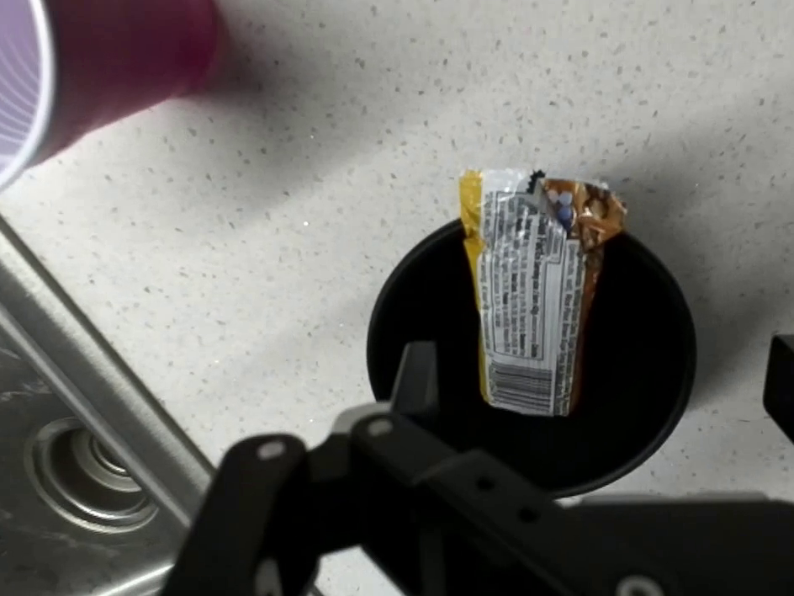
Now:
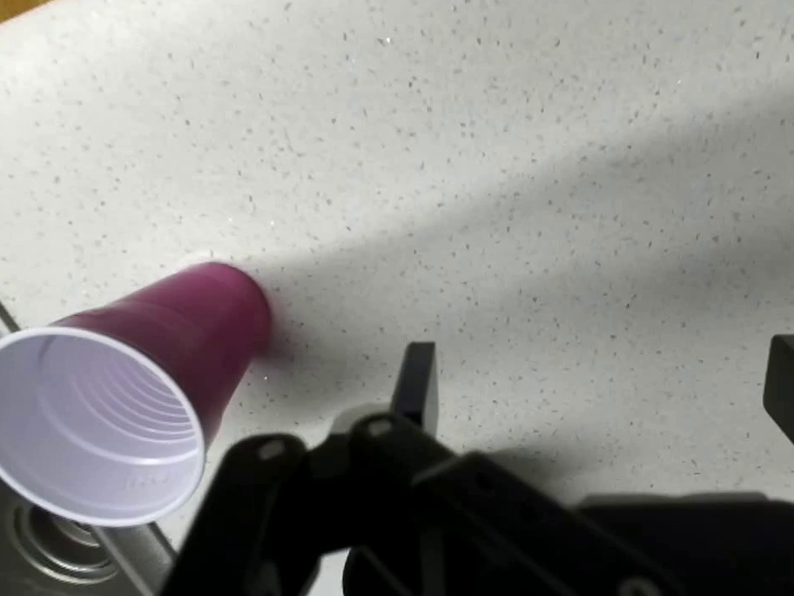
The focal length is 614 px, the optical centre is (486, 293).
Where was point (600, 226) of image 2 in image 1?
out of view
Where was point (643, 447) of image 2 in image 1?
[781, 145]
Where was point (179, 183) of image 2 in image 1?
out of view
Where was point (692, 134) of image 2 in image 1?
out of view
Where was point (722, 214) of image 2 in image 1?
out of view
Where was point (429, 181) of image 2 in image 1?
out of view
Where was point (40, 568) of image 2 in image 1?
[71, 519]
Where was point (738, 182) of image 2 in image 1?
out of view
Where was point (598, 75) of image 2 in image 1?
out of view
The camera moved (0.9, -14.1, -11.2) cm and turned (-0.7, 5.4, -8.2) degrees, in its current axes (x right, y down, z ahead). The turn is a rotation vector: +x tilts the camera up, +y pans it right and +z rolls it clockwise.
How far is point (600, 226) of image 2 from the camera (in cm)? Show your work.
Same point in image 1: out of view, so can't triangulate
Depth by eye ≈ 32.2 cm
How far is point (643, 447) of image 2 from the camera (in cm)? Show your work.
Same point in image 1: (781, 145)
Lens distortion: small
Without the rotation = (781, 145) rotated by (0.7, -5.4, 8.2) degrees = (731, 181)
Shift in y = 181 − 447 = -266 px
Pixels from centre = 181 − 293 = -112 px
Depth = (focal length × move down − pixels from centre × move ahead) / shift = (614 × (-14.1) − (-112) × (-11.2)) / (-266) = (-8657.4 − 1254.4) / (-266) = -9911.8 / (-266) = 37.3 cm
